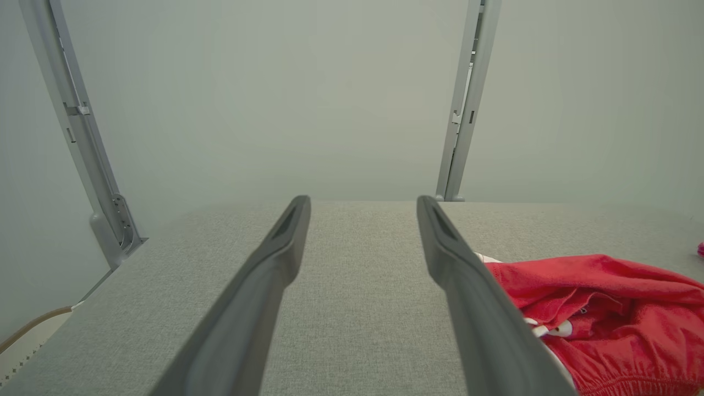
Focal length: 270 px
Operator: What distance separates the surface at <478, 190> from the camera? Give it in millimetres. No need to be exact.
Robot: 834
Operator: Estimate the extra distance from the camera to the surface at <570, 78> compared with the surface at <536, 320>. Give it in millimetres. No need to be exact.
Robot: 477
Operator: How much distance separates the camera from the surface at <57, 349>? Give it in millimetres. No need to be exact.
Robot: 245
